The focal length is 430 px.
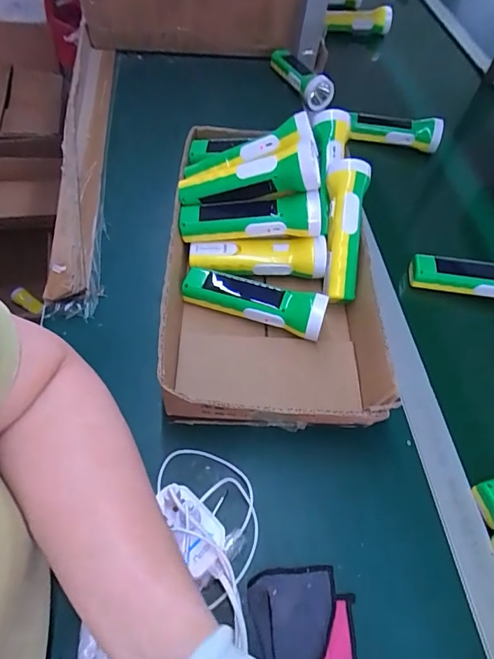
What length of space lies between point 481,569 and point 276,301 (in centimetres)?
32.6

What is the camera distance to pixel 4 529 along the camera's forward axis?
0.25 meters

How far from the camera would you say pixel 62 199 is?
1.826 ft

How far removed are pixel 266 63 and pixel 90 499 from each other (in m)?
0.92

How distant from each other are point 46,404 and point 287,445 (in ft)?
0.84

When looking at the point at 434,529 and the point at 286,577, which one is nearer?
the point at 286,577

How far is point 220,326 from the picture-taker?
1.649ft

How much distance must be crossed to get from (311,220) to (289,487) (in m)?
0.30

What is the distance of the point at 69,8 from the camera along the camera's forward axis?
184.8 centimetres

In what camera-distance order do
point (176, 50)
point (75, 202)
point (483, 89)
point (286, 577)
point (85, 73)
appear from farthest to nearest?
point (483, 89) > point (176, 50) > point (85, 73) > point (75, 202) > point (286, 577)

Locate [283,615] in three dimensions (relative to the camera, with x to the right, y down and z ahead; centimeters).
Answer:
(2.8, 22.6, 33.7)

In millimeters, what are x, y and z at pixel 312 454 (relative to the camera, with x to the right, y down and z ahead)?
(69, 131, 448)

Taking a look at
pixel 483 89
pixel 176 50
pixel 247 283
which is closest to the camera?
pixel 247 283

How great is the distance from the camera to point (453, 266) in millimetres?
569

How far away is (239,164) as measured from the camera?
502 mm

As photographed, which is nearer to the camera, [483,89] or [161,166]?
[161,166]

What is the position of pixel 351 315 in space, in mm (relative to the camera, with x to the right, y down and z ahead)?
(123, -16, 504)

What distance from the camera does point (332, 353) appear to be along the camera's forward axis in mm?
498

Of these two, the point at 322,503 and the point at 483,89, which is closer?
the point at 322,503

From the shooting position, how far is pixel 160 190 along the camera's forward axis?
0.96 metres

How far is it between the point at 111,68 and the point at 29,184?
18.72 inches

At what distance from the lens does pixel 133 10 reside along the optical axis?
80.4cm

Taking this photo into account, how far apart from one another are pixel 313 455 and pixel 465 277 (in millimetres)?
313
